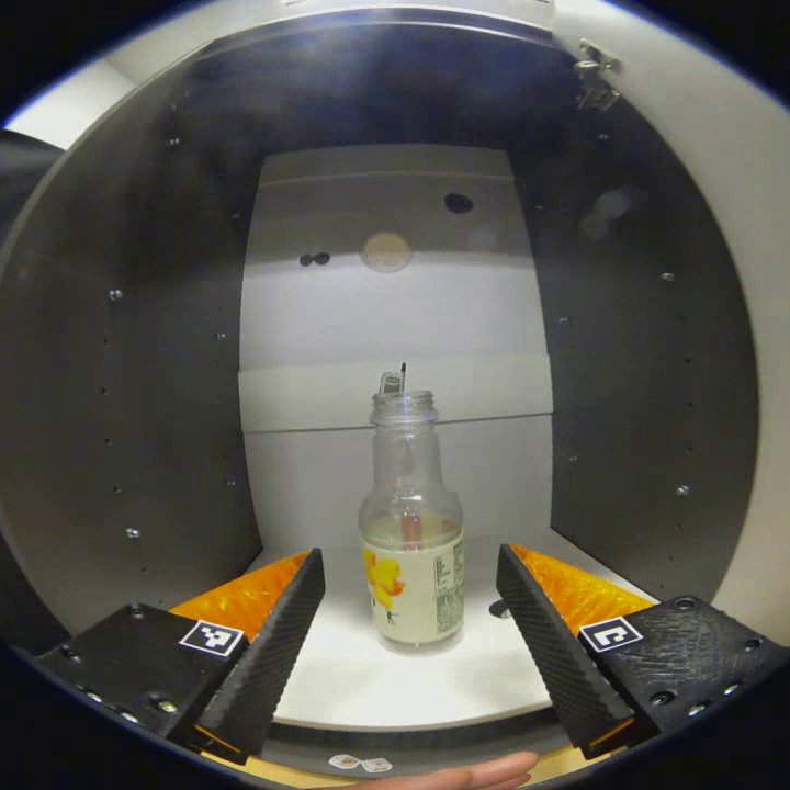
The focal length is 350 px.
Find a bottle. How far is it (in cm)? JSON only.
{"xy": [413, 517], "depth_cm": 18.5}
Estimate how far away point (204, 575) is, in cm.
23.0
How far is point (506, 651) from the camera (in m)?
0.188
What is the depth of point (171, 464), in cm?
22.1
